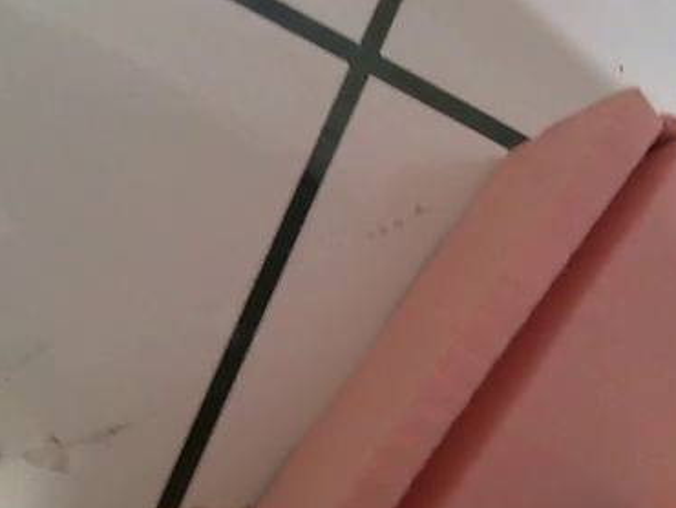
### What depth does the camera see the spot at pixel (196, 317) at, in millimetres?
118 mm

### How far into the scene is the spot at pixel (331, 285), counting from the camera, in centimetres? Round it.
12 cm

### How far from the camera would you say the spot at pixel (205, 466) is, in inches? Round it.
5 in

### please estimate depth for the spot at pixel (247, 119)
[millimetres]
121 mm

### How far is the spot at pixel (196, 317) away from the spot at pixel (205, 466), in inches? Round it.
1 in

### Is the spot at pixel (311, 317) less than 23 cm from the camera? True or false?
true

